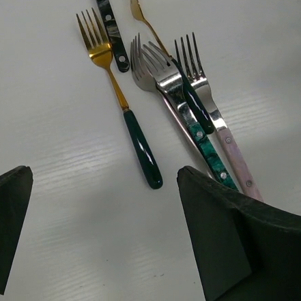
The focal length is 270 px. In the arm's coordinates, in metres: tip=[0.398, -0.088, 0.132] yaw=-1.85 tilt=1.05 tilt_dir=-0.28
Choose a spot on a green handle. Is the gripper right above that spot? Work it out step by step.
Green handle: at (130, 119)
Going straight down, the gripper lands at: (110, 176)
Offset right in the picture ≈ 0.021 m
Offset up in the picture ≈ 0.055 m
Picture right, in the arm's axes = (cos(yaw), sin(yaw)) = (cos(-1.85), sin(-1.85)) = (-0.276, -0.961)
Picture up, in the arm's axes = (-sin(yaw), cos(yaw)) = (0.961, -0.276)
Move = offset right * picture right + offset up * picture up = 0.021 * (-0.276, -0.961) + 0.055 * (0.961, -0.276) = (0.047, -0.035) m
New position = tip + move = (0.398, -0.088) + (0.047, -0.035) = (0.445, -0.123) m
Distance to move = sqrt(0.047^2 + (-0.035)^2) = 0.059 m
Lined up (within 0.02 m)? 0.059 >= 0.02, so no
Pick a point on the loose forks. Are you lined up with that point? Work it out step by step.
Loose forks: at (164, 86)
Going straight down, the gripper lands at: (110, 176)
Offset right in the picture ≈ 0.054 m
Offset up in the picture ≈ 0.086 m
Picture right, in the arm's axes = (cos(yaw), sin(yaw)) = (cos(-1.85), sin(-1.85)) = (-0.276, -0.961)
Picture up, in the arm's axes = (-sin(yaw), cos(yaw)) = (0.961, -0.276)
Move = offset right * picture right + offset up * picture up = 0.054 * (-0.276, -0.961) + 0.086 * (0.961, -0.276) = (0.068, -0.076) m
New position = tip + move = (0.398, -0.088) + (0.068, -0.076) = (0.466, -0.164) m
Distance to move = sqrt(0.068^2 + (-0.076)^2) = 0.102 m
Lined up (within 0.02 m)? 0.102 >= 0.02, so no
